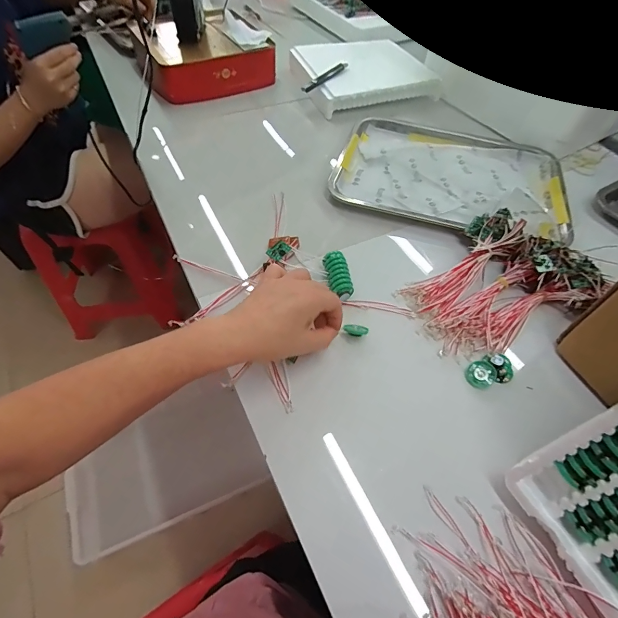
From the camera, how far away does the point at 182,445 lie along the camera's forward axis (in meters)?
1.045

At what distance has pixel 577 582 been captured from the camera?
0.272m

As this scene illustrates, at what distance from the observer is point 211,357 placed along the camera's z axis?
0.953 ft

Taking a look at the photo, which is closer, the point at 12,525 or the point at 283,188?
the point at 283,188

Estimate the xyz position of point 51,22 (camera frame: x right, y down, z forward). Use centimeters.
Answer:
(-40.2, -44.9, 57.0)

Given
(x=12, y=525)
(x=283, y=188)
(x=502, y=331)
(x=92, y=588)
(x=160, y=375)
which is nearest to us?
(x=160, y=375)

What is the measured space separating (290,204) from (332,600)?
1.499 ft

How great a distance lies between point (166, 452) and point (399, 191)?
91.3 centimetres

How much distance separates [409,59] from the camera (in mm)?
722

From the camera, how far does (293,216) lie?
519 mm

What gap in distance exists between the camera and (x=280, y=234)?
499mm

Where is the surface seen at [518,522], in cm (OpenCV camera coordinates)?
(17.7, 18.0, 30.8)

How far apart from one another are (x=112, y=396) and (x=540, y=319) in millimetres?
456

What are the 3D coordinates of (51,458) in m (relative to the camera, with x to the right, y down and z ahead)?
(-0.179, 0.103, 0.252)

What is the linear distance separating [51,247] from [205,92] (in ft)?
2.058

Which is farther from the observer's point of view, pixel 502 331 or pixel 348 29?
pixel 348 29

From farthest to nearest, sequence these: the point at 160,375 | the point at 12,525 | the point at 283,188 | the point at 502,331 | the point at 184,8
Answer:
the point at 12,525, the point at 184,8, the point at 283,188, the point at 502,331, the point at 160,375

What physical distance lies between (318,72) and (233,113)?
0.596 ft

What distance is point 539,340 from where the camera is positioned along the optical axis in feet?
1.384

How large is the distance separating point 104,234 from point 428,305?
0.940m

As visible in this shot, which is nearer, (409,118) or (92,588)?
(409,118)

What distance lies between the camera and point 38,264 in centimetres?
101.5

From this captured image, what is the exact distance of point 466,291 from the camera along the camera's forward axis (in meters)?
0.441
